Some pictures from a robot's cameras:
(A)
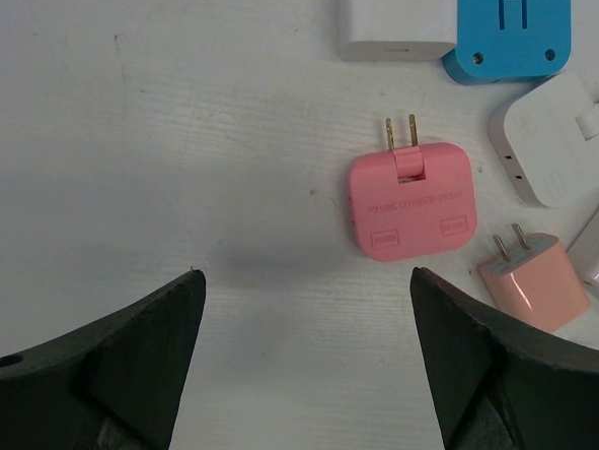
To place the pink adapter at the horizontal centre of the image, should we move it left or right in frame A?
left

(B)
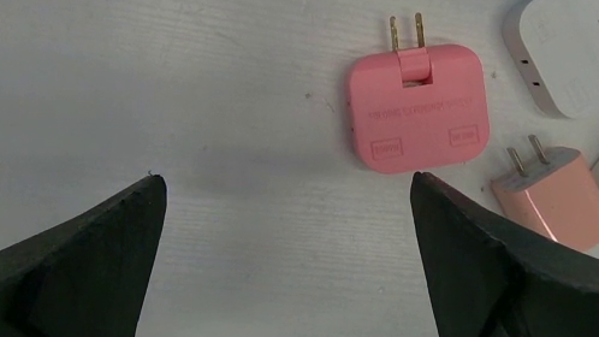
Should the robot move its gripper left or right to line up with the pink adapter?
right

